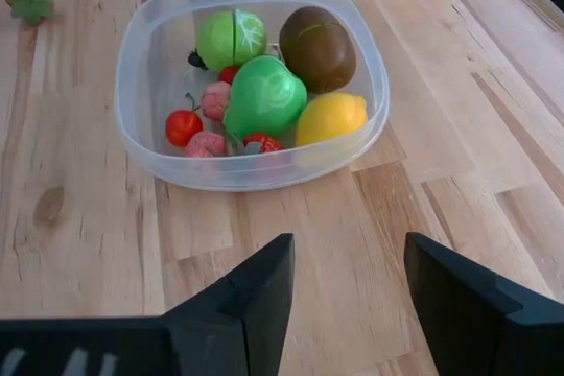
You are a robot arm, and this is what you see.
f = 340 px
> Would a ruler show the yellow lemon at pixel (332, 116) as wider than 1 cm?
yes
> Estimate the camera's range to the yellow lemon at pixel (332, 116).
20.8 cm
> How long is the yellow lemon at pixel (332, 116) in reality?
4.3 cm
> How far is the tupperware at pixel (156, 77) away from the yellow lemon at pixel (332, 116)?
16.1 cm
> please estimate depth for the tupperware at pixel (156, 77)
27.3 cm
